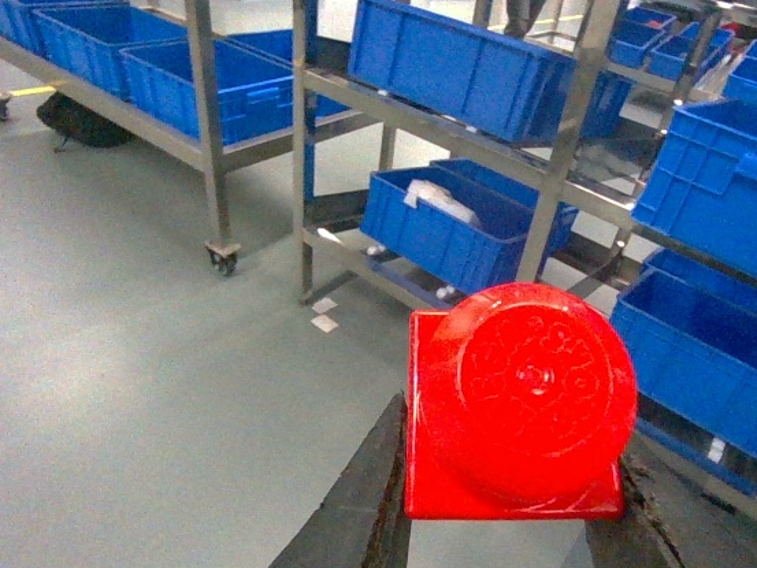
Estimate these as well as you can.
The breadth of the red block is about 3.4 centimeters.
